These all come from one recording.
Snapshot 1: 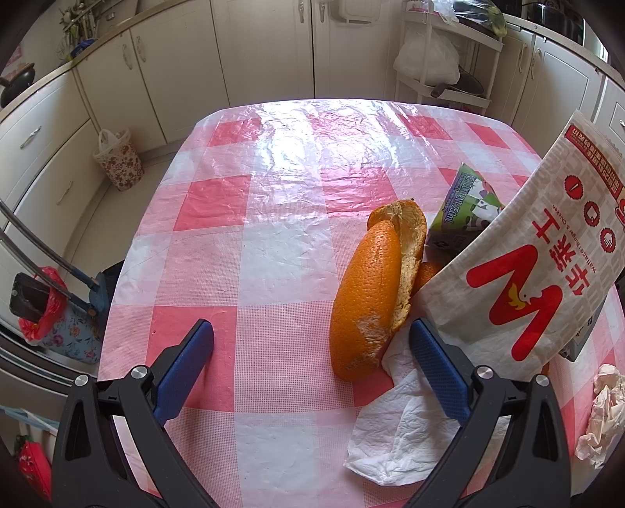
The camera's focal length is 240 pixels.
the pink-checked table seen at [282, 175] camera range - 7.2 inches
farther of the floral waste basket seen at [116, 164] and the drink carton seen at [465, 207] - the floral waste basket
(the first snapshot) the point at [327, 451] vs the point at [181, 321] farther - the point at [181, 321]
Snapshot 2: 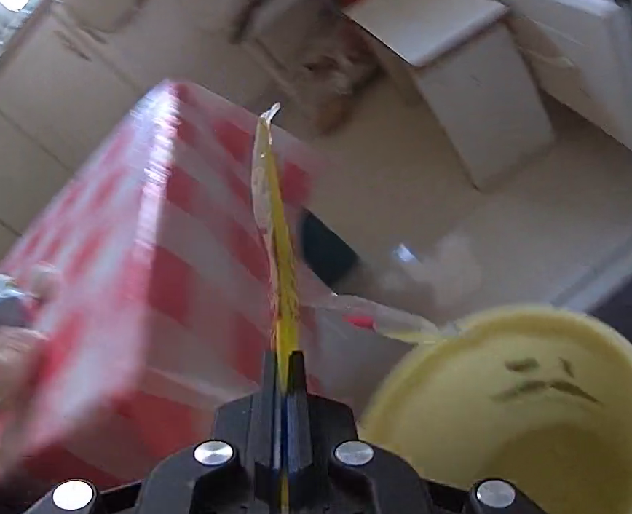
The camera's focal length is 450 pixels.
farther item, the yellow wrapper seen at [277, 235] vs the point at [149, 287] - the point at [149, 287]
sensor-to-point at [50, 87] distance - 43.4 inches
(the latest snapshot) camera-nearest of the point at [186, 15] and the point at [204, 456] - the point at [204, 456]
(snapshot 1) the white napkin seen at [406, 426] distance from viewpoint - 3.2 inches
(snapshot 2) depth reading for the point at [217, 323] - 10.9 inches
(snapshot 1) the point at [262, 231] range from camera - 6.0 inches
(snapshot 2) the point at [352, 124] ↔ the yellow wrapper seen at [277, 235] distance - 37.9 inches
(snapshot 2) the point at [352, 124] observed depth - 40.8 inches
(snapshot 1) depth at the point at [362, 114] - 9.8 inches
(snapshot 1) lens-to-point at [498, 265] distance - 2.9 inches
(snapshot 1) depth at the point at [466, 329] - 3.4 inches
